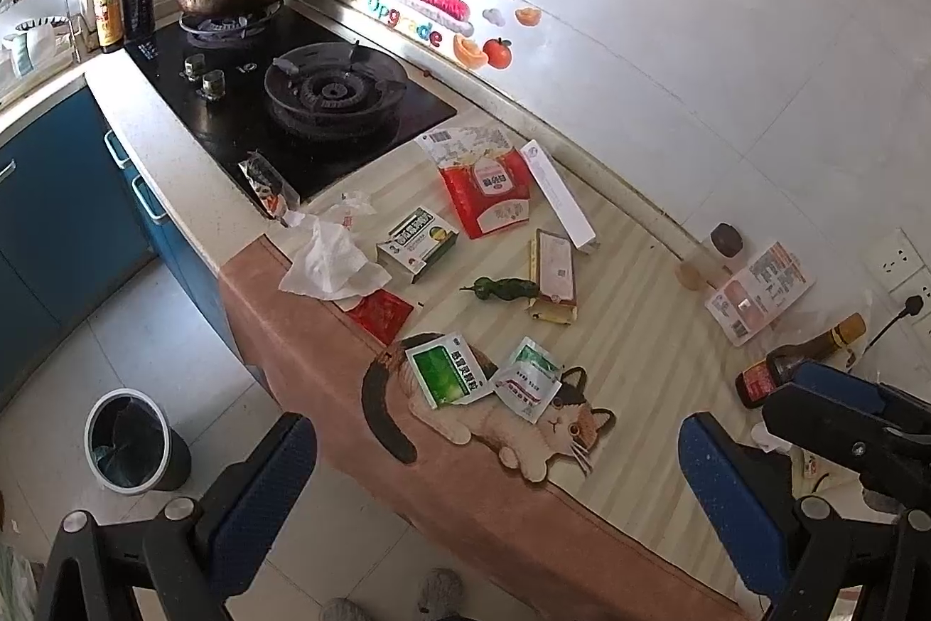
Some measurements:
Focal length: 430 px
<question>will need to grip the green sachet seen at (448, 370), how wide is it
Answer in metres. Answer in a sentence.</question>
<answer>To grasp the green sachet seen at (448, 370), the gripper must open about 0.070 metres.</answer>
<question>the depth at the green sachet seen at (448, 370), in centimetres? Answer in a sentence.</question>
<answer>Seen from the camera, the green sachet seen at (448, 370) lies at a depth of 44.8 centimetres.</answer>
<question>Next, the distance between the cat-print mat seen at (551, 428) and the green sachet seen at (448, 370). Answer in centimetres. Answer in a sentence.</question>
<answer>The distance separating the cat-print mat seen at (551, 428) and the green sachet seen at (448, 370) is roughly 13.2 centimetres.</answer>
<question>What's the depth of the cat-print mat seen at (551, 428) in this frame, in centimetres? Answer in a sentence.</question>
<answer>The distance from the camera to the cat-print mat seen at (551, 428) is 45.9 centimetres.</answer>
